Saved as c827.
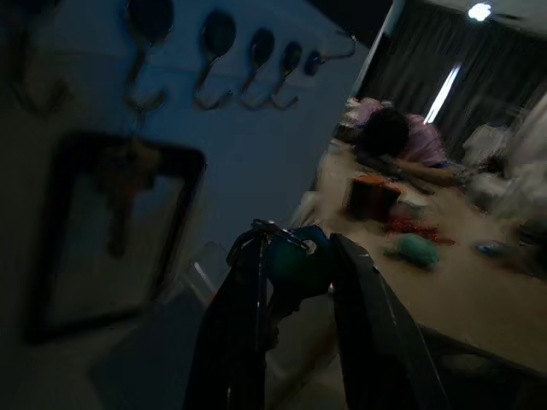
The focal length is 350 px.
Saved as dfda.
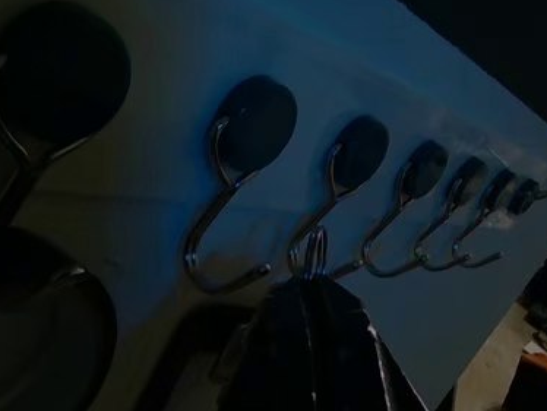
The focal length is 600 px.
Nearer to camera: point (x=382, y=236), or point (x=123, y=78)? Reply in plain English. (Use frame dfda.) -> Point (x=123, y=78) is closest.
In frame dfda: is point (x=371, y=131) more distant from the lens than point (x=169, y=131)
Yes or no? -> yes
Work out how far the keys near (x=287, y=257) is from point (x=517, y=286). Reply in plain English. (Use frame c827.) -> About 92.7 cm, straight-line.
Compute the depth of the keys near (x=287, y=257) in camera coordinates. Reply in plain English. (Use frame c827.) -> 10.4 cm.
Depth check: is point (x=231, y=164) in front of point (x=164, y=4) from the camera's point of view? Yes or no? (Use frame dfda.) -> no
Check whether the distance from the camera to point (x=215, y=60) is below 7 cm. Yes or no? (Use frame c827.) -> no
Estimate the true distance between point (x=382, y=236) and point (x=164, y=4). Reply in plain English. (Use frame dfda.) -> Looks like 10.7 cm.
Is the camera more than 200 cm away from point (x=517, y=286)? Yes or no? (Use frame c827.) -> no
